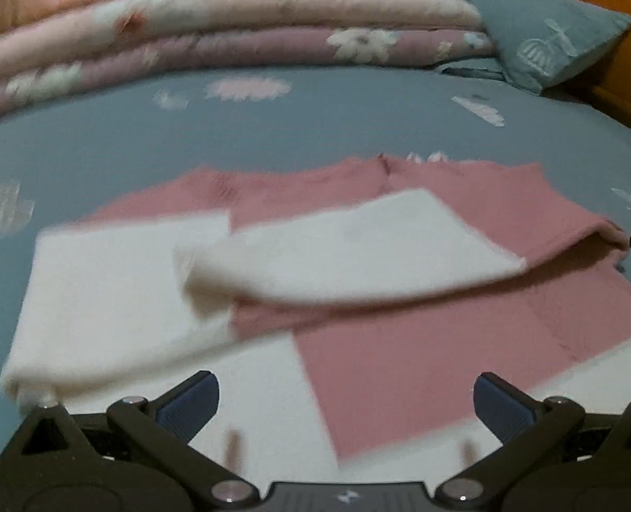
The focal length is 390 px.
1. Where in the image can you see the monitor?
I can't tell, because I don't see any monitor.
2. nearer the camera? the surface at (188, 454) or the blue flowered bedsheet at (352, 122)
Tell me briefly.
The surface at (188, 454), it seems.
3. Point to a blue pillow.
(536, 33)
4. What distance separates the surface at (141, 409) from the camera? (Unit: cm) Tell me briefly.
Roughly 9.4 cm from the viewpoint.
